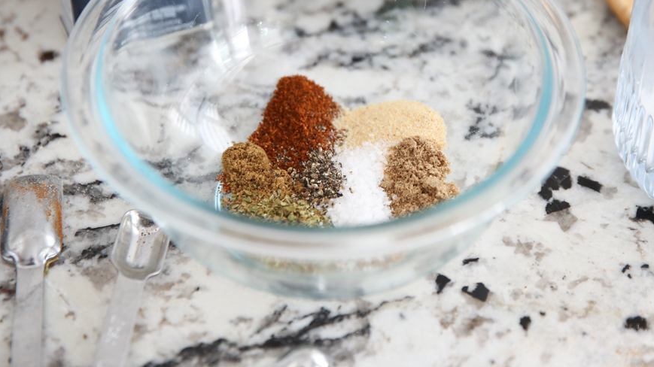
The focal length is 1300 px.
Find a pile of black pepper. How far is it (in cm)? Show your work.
Pixel: (320, 177)
Opposite edges: (313, 150), (326, 202)
Size in the image = √((326 - 313)² + (202 - 150)²) = 54 px
Real size ≈ 1.8 cm
Distance = focal length × real size / size in the image = 1300 × 1.8 / 54 = 43.3 cm
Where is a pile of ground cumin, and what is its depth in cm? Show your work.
Pixel: (416, 176)
Opposite edges: (407, 213), (424, 138)
Size in the image = √((424 - 407)² + (213 - 138)²) = 77 px
Real size ≈ 2.7 cm
Distance = focal length × real size / size in the image = 1300 × 2.7 / 77 = 45.6 cm
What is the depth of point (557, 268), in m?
0.440
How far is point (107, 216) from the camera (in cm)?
44.9
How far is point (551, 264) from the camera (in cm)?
44.1
